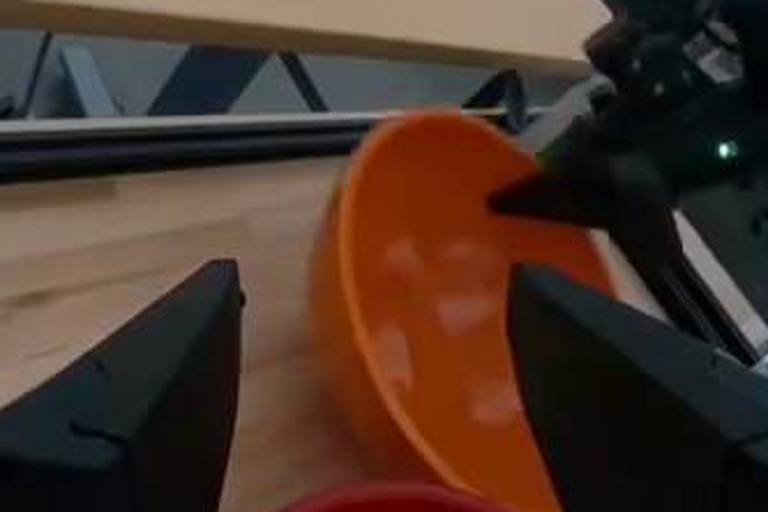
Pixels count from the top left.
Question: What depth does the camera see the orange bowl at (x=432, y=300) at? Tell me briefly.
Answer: Roughly 46.3 cm.

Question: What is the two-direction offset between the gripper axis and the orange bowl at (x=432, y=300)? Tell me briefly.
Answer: 5.9 cm right and 18.0 cm down.

